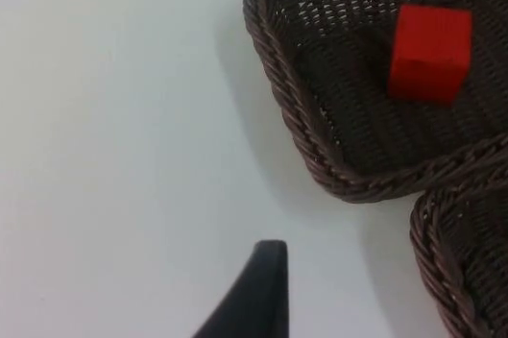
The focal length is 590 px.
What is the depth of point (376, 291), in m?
0.385
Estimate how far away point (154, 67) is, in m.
0.466
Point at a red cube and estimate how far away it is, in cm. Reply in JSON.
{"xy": [430, 60], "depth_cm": 39.5}
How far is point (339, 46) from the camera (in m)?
0.465
